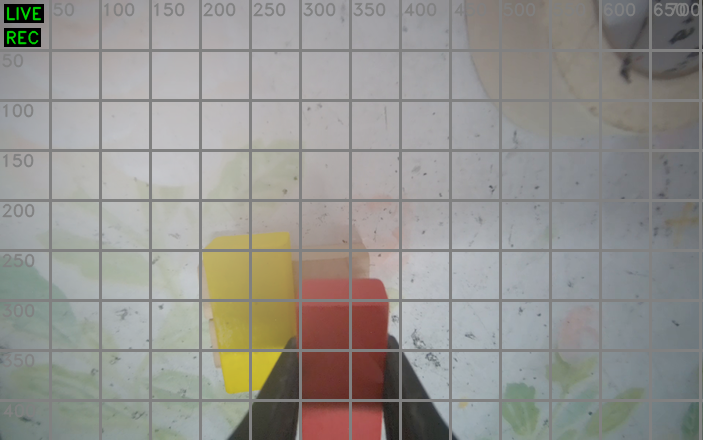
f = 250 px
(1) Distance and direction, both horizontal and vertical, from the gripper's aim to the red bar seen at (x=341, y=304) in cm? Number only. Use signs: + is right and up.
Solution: +0.0, +2.9
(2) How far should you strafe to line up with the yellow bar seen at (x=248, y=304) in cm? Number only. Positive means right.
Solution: -3.5
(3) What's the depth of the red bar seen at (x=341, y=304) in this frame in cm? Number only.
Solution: 7.7
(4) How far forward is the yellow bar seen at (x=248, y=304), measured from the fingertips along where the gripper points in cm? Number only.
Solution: 0.9
